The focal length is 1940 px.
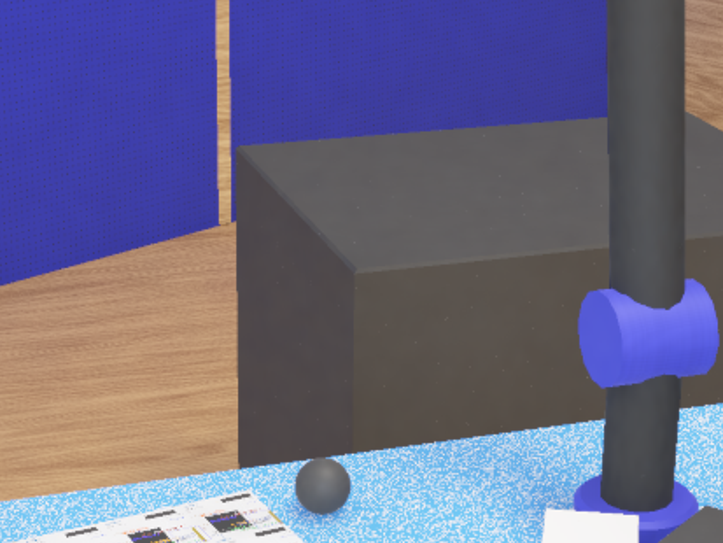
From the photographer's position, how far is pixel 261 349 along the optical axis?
2457mm

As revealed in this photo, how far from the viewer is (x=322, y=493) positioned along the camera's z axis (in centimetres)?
134.8

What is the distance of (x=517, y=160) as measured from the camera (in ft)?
8.005

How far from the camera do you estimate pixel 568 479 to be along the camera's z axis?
1427mm

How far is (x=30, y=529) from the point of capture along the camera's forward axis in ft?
4.414

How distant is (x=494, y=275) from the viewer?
211.0cm
